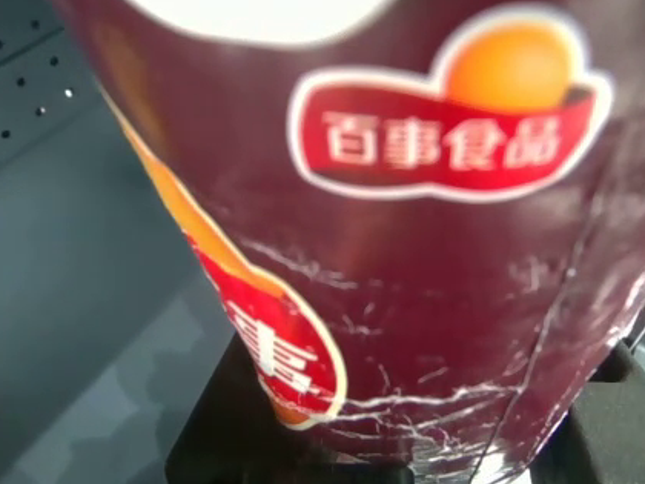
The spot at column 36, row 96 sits 13.4in from the camera.
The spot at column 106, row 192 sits 13.1in from the camera.
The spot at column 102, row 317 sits 11.2in from the camera.
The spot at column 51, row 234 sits 12.4in from the camera.
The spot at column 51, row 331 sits 11.0in from the camera.
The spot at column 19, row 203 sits 12.9in from the camera.
